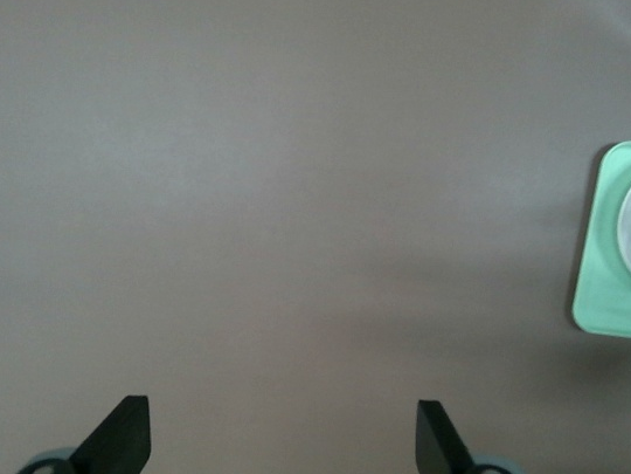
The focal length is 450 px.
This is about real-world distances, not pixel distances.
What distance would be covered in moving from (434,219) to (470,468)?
537 millimetres

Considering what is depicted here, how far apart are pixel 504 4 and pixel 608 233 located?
34.2cm

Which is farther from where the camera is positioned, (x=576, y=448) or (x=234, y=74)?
(x=576, y=448)

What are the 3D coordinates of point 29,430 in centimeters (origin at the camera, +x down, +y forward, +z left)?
(27.8, 63.3, 41.1)

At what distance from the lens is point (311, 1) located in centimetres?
60.5

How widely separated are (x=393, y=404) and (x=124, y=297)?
40.9 cm

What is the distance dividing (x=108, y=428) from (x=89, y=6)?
25.15 inches

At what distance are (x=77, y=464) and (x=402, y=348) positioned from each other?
1.853 ft

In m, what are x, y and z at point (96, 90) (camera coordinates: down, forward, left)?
(-0.194, 0.605, 0.292)

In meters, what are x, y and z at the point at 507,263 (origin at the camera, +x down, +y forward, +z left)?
(0.038, 0.633, -0.269)

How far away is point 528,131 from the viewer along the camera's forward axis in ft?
2.040

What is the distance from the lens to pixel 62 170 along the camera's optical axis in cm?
61.1

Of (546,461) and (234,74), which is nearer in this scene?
(234,74)

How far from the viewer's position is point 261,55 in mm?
607

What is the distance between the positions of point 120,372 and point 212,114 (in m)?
0.382

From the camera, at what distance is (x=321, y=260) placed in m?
0.626

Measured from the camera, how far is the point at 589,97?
621 millimetres

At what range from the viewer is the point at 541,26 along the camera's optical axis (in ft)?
2.012

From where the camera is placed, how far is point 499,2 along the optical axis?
0.610m

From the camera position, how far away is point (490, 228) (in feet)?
2.064
